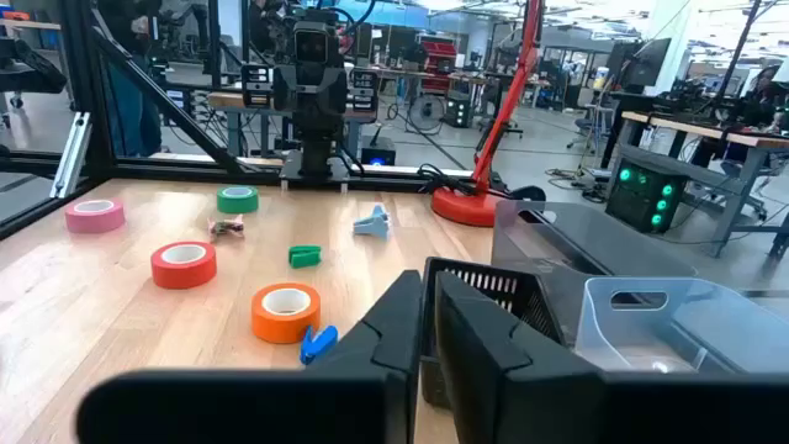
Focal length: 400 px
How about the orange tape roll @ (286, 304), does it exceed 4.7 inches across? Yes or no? No
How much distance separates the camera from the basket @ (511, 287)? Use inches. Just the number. 15.7
